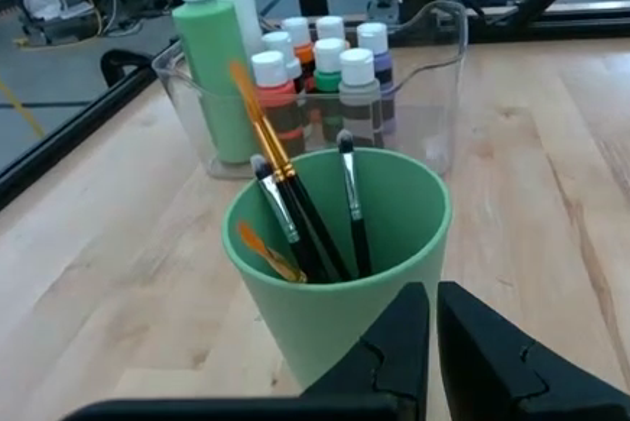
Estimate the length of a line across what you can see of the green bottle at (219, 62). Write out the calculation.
True span ≈ 4.6 cm
Opposite edges: (191, 71), (245, 55)
Span in pixels = √((245 − 191)² + (71 − 55)²) = 56 px
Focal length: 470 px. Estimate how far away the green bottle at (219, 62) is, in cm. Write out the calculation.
Depth = focal length × true span / span in pixels = 470 × 4.6 / 56 = 38.6 cm
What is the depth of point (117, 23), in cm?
401.5
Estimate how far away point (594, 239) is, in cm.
33.5
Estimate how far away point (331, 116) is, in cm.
37.2
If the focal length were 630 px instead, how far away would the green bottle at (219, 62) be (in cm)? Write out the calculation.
Depth = focal length × true span / span in pixels = 630 × 4.6 / 56 = 51.8 cm
